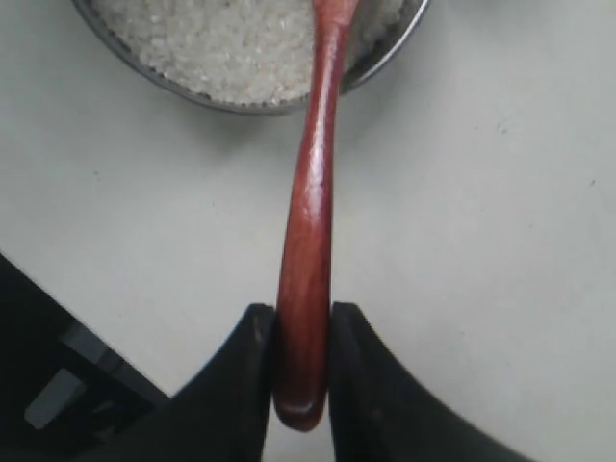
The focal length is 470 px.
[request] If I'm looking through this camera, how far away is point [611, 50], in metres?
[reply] 0.276 m
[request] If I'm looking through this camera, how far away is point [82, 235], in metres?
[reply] 0.234 m
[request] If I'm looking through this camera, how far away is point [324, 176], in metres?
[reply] 0.113 m
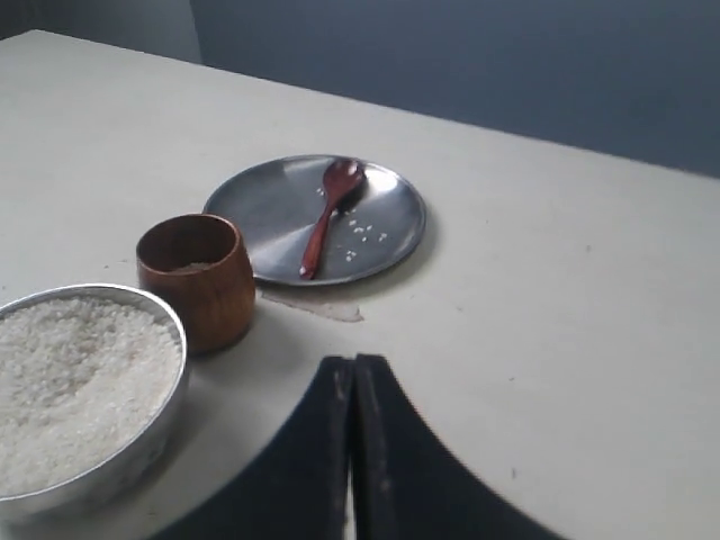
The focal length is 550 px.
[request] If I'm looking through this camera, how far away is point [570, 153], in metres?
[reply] 0.606 m
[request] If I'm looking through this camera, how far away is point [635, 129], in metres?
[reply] 0.800 m
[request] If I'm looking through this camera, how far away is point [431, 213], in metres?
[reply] 0.518 m
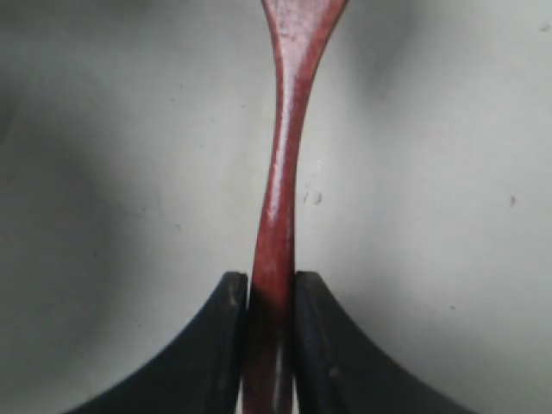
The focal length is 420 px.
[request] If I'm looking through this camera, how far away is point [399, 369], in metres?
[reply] 0.073 m
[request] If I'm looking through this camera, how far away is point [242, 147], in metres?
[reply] 0.152 m
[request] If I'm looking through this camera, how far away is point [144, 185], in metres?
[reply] 0.148 m
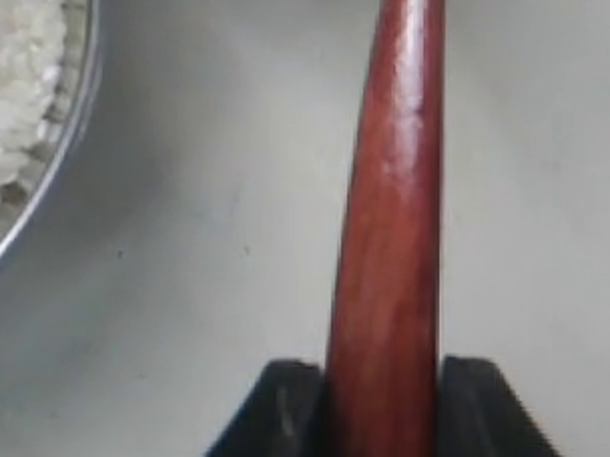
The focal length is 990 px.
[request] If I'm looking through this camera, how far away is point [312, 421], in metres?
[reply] 0.100 m
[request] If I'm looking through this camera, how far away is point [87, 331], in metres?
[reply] 0.230 m
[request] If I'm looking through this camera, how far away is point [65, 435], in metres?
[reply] 0.232 m
